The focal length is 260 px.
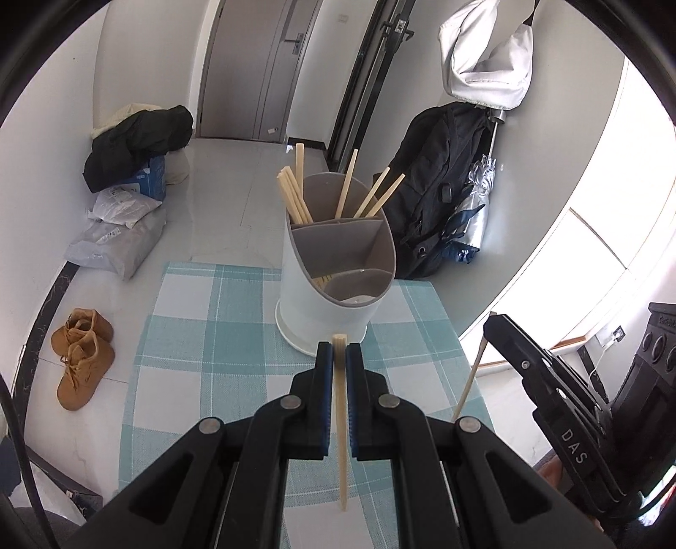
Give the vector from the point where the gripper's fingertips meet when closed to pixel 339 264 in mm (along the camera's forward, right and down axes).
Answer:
(150, 3, -61)

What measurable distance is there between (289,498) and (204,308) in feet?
0.787

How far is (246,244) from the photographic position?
3.394 feet

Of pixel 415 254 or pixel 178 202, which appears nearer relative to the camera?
pixel 415 254

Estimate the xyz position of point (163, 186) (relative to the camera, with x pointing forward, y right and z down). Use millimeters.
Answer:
(1030, -882, -514)

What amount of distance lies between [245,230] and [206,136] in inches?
63.49

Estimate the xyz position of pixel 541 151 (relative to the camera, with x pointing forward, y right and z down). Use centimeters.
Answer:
(30.7, 36.2, -24.4)

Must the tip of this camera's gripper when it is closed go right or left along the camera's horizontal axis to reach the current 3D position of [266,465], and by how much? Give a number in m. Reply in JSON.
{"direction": "left", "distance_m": 0.017}

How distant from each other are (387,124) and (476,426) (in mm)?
1100

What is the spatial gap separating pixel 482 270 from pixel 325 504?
487 mm

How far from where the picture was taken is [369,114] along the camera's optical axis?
77.2 cm

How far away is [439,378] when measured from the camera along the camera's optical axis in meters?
0.316

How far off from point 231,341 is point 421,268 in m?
0.452

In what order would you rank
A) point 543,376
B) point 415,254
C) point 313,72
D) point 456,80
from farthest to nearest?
point 313,72 → point 415,254 → point 456,80 → point 543,376

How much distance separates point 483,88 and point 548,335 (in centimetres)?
85.2

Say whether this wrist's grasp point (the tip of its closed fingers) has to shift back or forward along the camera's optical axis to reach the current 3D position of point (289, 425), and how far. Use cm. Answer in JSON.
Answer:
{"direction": "back", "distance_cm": 6.0}

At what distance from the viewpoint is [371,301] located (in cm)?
23.8

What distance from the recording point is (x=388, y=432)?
6.8 cm

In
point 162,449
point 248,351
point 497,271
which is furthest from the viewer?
point 497,271

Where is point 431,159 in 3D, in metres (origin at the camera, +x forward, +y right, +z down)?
(0.411, 0.171, -0.234)

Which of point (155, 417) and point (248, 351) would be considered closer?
point (155, 417)

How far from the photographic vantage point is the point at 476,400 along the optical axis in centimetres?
30.0

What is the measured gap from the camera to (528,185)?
0.349m

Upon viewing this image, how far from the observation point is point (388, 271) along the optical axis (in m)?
0.266

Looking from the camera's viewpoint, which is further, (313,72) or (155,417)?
(313,72)

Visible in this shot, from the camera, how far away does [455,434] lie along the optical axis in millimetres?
61

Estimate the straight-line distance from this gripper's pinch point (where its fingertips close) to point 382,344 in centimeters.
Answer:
21.8
